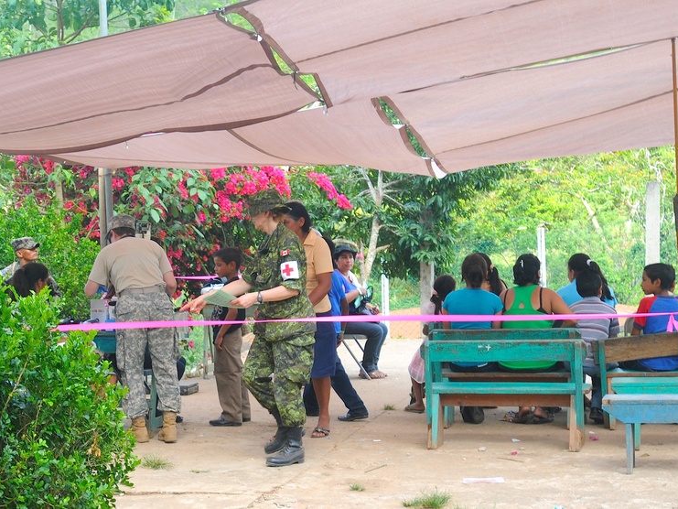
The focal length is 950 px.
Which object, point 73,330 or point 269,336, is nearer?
point 73,330

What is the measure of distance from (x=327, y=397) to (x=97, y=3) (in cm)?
704

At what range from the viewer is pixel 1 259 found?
8319 mm

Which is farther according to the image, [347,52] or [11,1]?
[11,1]

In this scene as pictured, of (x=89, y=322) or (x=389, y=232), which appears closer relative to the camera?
(x=89, y=322)

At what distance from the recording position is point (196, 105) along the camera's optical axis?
5999 millimetres

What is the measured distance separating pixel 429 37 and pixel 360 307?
5.12 meters

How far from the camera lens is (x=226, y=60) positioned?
5135mm

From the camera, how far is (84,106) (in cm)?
584

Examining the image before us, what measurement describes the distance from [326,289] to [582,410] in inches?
71.0

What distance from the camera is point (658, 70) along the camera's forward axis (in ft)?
21.0

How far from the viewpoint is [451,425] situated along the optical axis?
7.02 metres

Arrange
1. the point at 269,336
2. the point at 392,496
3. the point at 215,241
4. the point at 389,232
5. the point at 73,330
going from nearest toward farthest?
the point at 73,330, the point at 392,496, the point at 269,336, the point at 215,241, the point at 389,232

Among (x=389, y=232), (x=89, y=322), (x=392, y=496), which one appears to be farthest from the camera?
(x=389, y=232)

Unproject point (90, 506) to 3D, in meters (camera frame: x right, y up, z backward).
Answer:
(-0.82, -0.83, -3.12)

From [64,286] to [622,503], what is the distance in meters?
5.15

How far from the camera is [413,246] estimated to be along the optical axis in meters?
15.1

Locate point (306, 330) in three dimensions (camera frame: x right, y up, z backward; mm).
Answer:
(-199, -470, -5894)

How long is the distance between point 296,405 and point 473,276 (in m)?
1.85

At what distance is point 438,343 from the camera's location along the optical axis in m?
6.07

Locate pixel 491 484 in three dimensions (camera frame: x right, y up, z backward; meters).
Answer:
(0.83, -1.25, -5.11)

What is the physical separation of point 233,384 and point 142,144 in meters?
2.11

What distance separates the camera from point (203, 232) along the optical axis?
10.8 m
